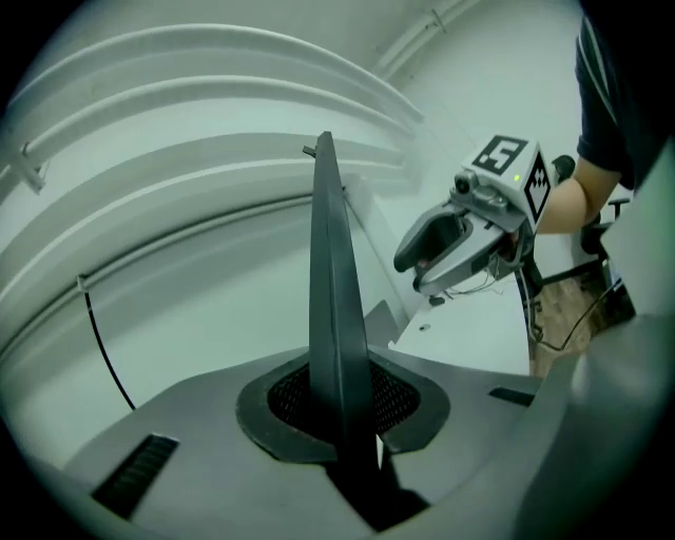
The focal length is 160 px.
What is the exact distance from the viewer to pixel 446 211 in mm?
170

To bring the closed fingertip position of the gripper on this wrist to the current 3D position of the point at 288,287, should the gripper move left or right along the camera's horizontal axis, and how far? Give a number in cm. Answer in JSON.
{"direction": "left", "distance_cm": 25.1}

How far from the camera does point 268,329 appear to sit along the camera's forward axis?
2.179 feet

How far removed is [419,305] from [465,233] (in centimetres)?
117.4

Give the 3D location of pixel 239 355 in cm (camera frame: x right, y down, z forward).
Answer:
(-40.9, 36.6, 56.6)

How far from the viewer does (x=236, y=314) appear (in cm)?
61.7

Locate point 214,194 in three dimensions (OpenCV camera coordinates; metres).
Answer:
(-0.531, -0.328, 0.557)

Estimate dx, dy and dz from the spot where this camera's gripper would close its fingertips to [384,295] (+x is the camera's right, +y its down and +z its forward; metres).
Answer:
(0.354, 0.146, 1.061)

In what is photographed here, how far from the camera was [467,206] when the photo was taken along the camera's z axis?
0.144 metres

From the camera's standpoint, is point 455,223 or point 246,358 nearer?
point 455,223

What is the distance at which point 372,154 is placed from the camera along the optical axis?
49.49 inches

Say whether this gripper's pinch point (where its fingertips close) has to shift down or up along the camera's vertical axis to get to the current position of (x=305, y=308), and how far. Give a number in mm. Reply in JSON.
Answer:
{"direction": "down", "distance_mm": 146}

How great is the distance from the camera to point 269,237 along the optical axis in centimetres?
81.3

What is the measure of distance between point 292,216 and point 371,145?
968mm

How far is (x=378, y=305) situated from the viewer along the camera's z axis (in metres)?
0.741

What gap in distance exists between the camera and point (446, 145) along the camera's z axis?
1.178m

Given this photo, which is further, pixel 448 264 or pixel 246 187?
pixel 246 187

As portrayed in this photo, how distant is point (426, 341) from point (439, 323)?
0.470 feet

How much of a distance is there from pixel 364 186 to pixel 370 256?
1.797 feet

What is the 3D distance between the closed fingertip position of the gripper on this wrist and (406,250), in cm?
12.7

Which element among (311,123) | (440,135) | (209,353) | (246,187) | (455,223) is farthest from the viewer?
(440,135)

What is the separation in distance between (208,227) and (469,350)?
4.115 ft

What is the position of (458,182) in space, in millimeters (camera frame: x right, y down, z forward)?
(138, -99, 142)

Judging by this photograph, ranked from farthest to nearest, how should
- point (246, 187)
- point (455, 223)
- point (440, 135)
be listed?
point (440, 135) → point (246, 187) → point (455, 223)

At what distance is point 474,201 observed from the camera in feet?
0.438

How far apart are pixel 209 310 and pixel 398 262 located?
2.436 ft

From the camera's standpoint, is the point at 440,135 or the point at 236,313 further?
the point at 440,135
